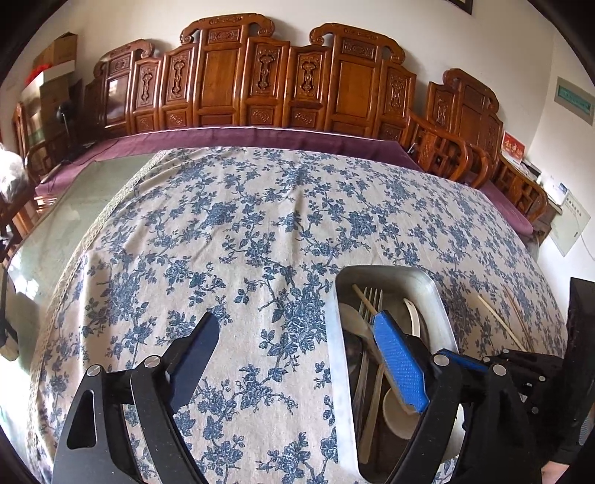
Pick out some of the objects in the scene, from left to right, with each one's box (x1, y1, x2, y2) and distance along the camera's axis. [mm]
1. floral tablecloth: [29, 147, 566, 484], 314 mm
2. purple seat cushion: [36, 127, 421, 196], 936 mm
3. metal tray: [325, 265, 464, 476], 246 mm
4. wooden spoon: [338, 303, 382, 364], 222 mm
5. metal fork: [352, 288, 382, 442], 246 mm
6. white spoon: [382, 388, 420, 440], 145 mm

